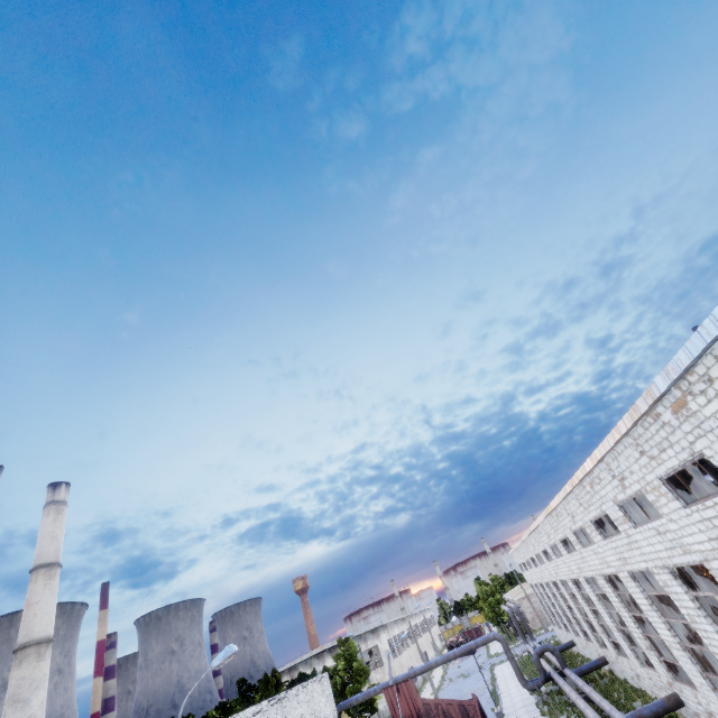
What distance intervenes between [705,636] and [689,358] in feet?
43.2

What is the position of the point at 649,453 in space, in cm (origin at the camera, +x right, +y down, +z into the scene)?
(965, 315, 1195)

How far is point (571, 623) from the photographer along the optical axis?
124 ft

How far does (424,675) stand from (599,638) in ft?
162

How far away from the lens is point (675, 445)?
10578mm

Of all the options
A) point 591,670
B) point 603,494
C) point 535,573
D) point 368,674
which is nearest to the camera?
point 603,494

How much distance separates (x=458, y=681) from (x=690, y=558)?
183 feet

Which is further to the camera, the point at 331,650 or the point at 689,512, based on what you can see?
the point at 331,650

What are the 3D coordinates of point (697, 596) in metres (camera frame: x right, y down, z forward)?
(12.76, 8.95, 13.54)

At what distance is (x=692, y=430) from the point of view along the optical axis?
9703mm

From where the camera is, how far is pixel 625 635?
23.1 m

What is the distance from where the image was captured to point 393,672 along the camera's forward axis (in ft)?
166

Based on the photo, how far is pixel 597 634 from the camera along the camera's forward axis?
2906 cm

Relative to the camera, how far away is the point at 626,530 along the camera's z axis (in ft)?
52.1

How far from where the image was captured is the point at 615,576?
21812mm

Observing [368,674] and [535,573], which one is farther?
[535,573]

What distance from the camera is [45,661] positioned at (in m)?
30.2

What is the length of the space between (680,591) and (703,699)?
7.38 meters

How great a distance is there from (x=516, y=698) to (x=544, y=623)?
36688 millimetres

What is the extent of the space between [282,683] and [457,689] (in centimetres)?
2402

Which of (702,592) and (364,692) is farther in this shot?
(364,692)

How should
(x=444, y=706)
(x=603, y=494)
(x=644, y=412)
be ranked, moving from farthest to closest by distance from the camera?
(x=444, y=706), (x=603, y=494), (x=644, y=412)

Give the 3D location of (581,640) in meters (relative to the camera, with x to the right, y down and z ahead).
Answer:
(21.63, 27.30, 34.88)
